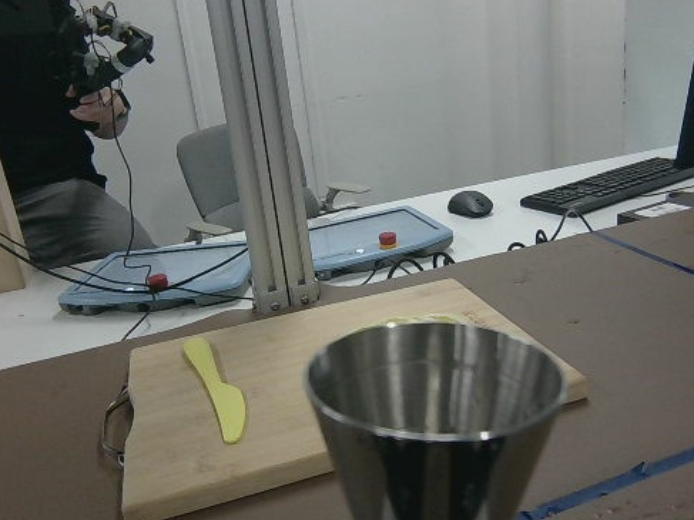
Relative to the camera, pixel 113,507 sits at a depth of 44 centimetres.
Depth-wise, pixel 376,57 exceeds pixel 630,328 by 205 centimetres.
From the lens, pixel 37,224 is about 143 centimetres away.
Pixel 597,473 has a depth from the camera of 41 centimetres.
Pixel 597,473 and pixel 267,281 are 38 centimetres apart.
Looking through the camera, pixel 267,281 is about 69 centimetres away.
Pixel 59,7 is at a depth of 113 centimetres.
